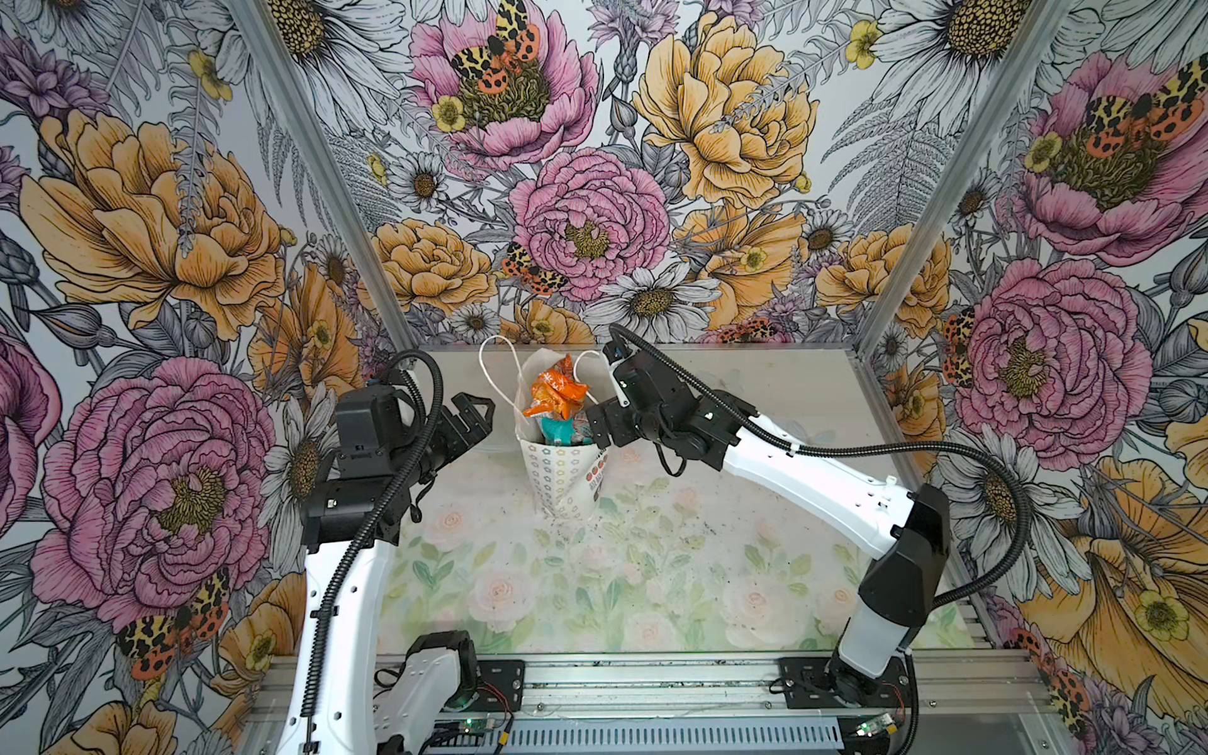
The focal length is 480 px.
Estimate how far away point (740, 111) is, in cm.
85.5
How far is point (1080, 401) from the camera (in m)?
0.699
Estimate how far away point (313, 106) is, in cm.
83.6
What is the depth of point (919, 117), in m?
0.860
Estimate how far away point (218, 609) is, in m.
0.677
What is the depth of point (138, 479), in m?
0.565
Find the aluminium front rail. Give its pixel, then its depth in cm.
(557, 686), 76.8 cm
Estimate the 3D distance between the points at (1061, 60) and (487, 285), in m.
1.090
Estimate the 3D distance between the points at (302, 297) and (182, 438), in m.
0.330
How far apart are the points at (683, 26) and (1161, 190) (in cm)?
68.1
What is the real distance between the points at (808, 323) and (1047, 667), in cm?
79.9
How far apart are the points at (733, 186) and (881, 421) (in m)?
0.634
